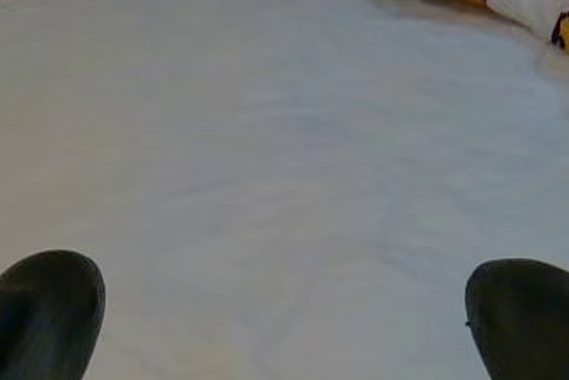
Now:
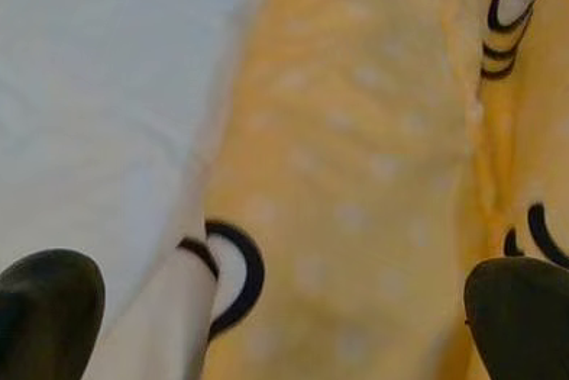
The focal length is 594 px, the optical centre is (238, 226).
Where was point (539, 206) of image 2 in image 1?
out of view
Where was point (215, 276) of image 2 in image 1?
out of view
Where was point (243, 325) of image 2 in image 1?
out of view
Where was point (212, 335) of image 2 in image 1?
out of view
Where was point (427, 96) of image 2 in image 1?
out of view
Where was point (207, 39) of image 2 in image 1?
out of view
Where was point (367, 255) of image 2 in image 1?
out of view
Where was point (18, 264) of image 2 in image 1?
on the gripper
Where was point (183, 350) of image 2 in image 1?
out of view
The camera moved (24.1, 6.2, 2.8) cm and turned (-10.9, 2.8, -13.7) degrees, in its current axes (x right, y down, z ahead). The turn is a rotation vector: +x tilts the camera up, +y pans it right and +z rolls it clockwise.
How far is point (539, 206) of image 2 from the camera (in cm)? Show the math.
In image 1: out of view, so can't triangulate
Estimated depth ≈ 19.7 cm
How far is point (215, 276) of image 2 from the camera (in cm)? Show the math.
In image 1: out of view, so can't triangulate
Estimated depth ≈ 20.5 cm
